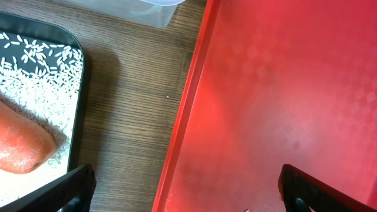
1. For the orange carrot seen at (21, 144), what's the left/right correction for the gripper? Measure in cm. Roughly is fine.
left by 13
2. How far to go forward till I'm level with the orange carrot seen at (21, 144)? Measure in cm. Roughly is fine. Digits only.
5
